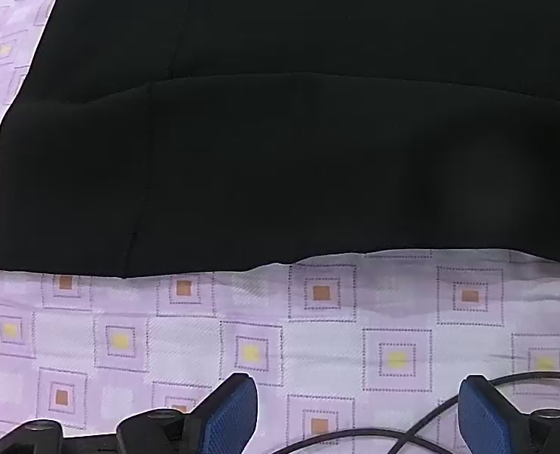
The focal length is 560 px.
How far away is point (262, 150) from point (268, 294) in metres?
0.083

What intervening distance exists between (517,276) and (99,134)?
0.274 metres

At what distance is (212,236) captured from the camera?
32.4cm

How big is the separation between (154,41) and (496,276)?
0.281m

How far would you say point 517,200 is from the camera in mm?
295

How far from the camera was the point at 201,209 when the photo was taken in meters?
0.327

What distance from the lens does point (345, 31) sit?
0.359 meters

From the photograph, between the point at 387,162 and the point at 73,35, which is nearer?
the point at 387,162

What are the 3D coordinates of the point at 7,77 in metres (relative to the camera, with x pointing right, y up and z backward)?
(-0.225, 0.122, -0.407)

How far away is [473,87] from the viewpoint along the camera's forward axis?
31.8cm

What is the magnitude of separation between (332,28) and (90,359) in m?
0.265

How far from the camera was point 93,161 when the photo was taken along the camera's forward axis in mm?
347

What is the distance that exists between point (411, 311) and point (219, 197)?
128mm

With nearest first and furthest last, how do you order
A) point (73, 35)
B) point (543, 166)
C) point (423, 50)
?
point (543, 166) → point (423, 50) → point (73, 35)

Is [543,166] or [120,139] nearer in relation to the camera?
[543,166]

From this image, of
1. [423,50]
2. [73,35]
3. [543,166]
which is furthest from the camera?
[73,35]

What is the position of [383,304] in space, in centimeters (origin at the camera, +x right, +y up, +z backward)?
(5.7, -4.3, -30.6)

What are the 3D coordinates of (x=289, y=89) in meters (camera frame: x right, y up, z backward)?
(0.005, 0.083, -0.332)

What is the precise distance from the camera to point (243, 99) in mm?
336

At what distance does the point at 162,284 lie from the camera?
331 millimetres

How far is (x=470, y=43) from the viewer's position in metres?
0.341

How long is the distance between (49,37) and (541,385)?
430mm

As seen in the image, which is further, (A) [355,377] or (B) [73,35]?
(B) [73,35]
